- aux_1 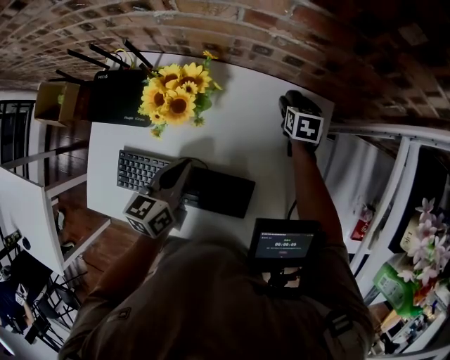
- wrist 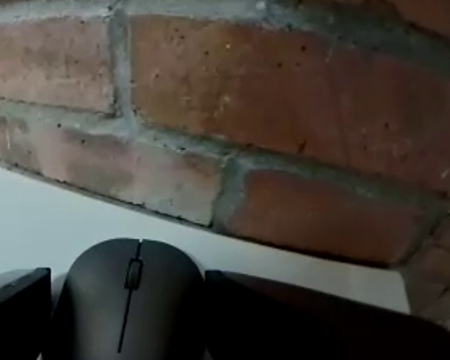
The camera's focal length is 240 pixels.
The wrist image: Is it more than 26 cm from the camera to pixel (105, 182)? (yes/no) No.
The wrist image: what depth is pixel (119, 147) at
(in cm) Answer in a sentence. The camera sees pixel (119, 147) at a depth of 11.6 cm.
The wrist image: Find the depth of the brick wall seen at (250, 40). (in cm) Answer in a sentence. The estimated depth of the brick wall seen at (250, 40) from the camera is 8.2 cm.
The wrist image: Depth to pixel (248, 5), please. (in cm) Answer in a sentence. Looking through the camera, pixel (248, 5) is about 7.4 cm away.
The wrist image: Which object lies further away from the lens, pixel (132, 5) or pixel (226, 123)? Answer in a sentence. Comparing how far pixel (132, 5) and pixel (226, 123) are from the camera, the farther is pixel (226, 123).
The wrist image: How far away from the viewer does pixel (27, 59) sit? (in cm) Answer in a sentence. The distance between the lens and pixel (27, 59) is 8.3 cm.
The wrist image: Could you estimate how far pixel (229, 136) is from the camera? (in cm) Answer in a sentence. In camera coordinates, pixel (229, 136) has a depth of 10.7 cm.
